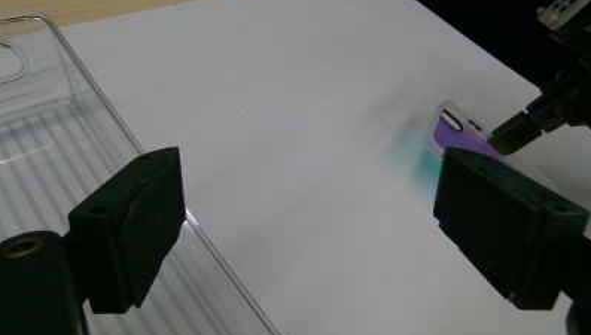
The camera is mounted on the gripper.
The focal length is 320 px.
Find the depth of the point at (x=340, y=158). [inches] Roughly 12.1 in
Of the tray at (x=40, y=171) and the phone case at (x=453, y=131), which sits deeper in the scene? The phone case
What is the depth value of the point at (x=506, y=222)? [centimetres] Roughly 7.6 cm
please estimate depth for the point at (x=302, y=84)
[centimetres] Roughly 35.1 cm
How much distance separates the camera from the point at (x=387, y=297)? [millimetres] Roughly 243 mm
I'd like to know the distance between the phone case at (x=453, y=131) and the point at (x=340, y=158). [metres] Roughly 0.116 m
